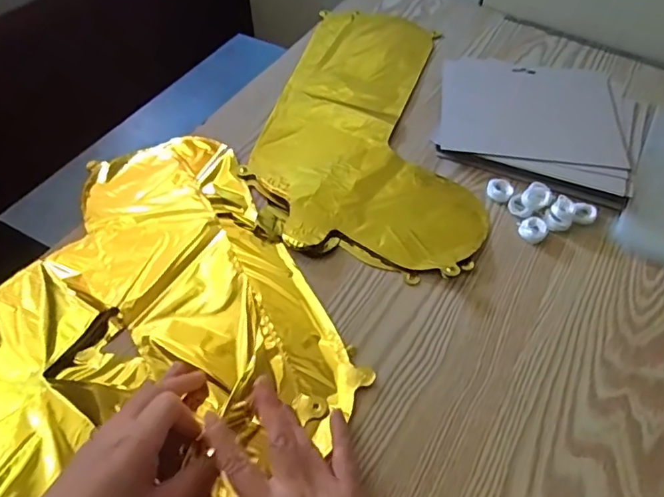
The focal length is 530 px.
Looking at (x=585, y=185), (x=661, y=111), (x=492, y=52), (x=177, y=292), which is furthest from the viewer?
(x=492, y=52)

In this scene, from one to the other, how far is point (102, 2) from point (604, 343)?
1.056 meters

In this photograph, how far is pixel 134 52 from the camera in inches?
46.50

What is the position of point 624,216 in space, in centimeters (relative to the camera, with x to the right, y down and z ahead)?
(28.6, -3.1, 50.6)

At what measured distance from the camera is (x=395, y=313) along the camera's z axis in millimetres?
445

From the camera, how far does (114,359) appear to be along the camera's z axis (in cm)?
42.2

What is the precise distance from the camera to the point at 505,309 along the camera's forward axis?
1.459 ft

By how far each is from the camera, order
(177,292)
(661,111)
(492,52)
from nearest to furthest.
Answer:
1. (177,292)
2. (661,111)
3. (492,52)

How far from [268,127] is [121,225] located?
0.640ft

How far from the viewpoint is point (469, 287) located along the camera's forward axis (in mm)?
459

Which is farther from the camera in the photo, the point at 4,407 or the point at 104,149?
the point at 104,149

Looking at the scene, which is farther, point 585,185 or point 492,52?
point 492,52

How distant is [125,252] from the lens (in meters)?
0.476

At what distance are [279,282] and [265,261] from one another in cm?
2.8

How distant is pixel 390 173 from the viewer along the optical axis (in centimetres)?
54.2

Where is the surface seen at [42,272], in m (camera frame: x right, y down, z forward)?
(-0.243, 0.020, 0.453)

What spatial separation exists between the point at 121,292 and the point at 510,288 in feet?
1.097

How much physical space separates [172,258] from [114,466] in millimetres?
202

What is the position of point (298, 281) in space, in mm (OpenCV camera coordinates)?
(-29, 29, 463)

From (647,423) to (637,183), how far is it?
0.256 meters

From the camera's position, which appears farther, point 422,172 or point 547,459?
point 422,172

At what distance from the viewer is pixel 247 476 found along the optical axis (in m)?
0.323

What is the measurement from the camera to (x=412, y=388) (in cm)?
40.1
